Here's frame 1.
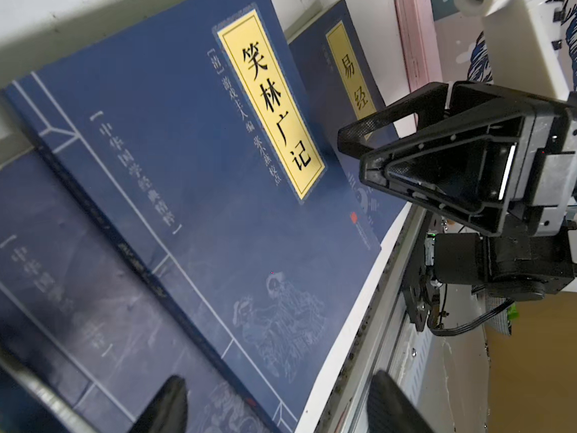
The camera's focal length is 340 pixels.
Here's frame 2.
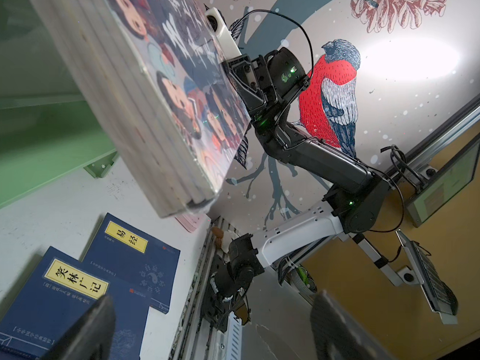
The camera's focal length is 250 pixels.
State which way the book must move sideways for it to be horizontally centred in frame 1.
right
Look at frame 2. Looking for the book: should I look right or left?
left
